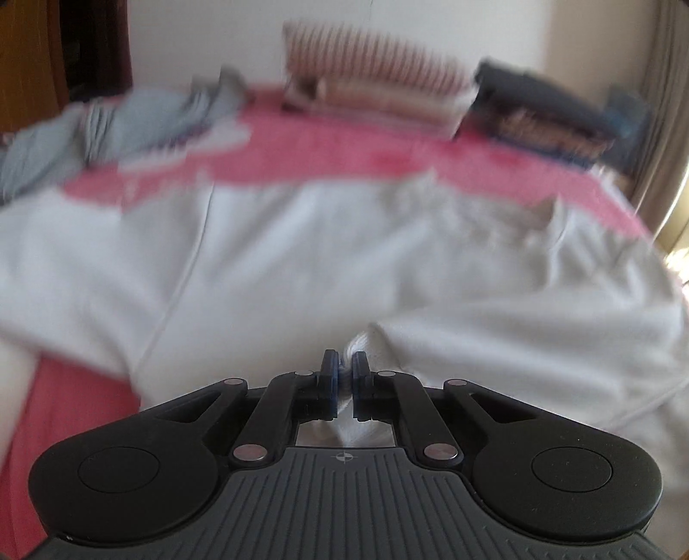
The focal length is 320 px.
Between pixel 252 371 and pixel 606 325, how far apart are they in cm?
26.9

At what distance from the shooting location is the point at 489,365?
0.181 m

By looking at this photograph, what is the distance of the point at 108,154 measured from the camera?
0.316 meters

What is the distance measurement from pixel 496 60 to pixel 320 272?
1417 millimetres

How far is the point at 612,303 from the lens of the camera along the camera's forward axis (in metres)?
0.215

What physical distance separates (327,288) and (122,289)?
144 mm

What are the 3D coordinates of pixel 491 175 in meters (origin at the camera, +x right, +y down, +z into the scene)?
(0.190, -0.141, 0.379)

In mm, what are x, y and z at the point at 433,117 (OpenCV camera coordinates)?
(131, -250, 430)

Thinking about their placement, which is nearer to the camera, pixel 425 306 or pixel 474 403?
pixel 474 403

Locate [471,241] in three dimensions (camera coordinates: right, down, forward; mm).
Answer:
(109, -36, 264)

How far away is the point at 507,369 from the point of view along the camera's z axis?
181mm

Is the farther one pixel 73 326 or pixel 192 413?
pixel 73 326

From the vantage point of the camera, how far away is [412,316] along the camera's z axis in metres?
0.198

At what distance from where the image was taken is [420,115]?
1.410ft

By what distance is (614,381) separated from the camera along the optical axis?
0.547ft

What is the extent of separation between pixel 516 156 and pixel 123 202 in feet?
1.791

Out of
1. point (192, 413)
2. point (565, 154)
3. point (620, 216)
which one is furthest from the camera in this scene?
point (565, 154)

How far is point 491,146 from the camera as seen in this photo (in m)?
0.454

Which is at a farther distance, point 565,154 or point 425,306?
point 565,154

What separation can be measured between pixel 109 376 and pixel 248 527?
0.167 meters

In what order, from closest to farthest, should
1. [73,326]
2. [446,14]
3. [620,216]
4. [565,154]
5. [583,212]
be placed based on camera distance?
[73,326]
[583,212]
[620,216]
[565,154]
[446,14]

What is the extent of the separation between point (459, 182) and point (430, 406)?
33.2 centimetres

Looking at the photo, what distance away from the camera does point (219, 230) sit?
0.235 m
